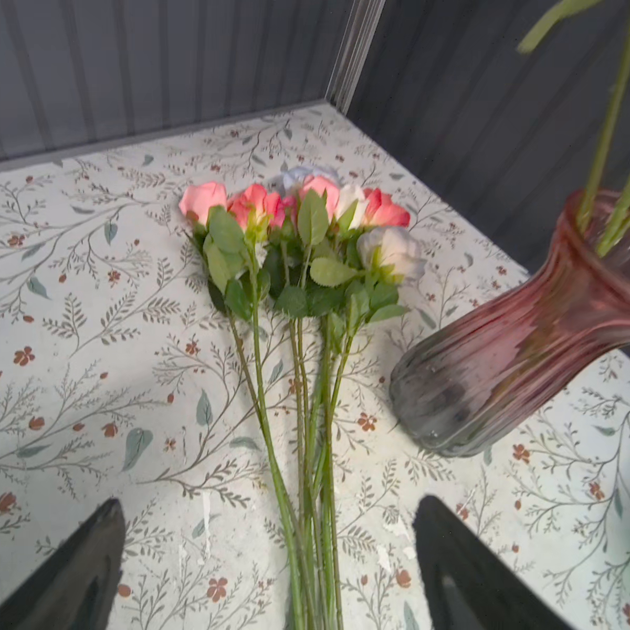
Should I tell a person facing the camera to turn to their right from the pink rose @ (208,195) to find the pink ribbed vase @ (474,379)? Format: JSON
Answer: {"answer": "no"}
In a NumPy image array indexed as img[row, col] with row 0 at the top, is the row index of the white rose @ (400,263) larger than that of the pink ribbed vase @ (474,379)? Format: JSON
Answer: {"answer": "no"}
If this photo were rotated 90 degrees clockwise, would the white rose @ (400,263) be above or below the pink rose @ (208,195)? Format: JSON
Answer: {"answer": "below"}
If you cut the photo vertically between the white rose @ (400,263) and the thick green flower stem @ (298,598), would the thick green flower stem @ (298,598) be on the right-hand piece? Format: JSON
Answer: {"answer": "no"}
